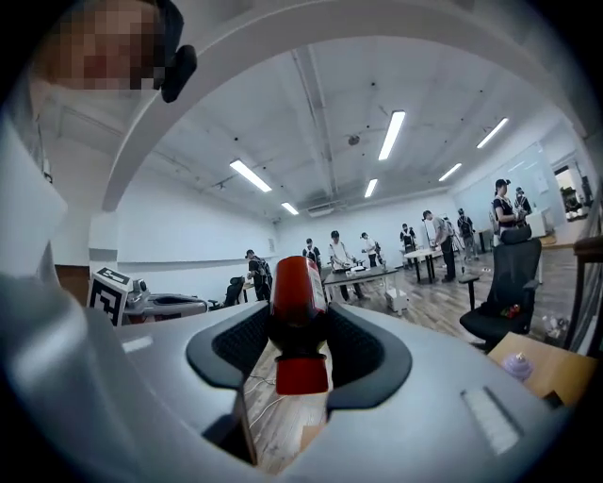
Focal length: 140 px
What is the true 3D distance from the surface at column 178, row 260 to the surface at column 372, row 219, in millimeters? 6364 millimeters
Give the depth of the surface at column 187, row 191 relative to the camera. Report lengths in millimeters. 2719 millimeters
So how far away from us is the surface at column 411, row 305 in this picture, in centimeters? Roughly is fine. 205 centimeters
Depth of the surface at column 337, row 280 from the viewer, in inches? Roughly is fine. 91 inches
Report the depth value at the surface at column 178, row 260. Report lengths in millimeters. 2323 millimeters
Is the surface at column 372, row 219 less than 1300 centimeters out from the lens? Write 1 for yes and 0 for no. 1
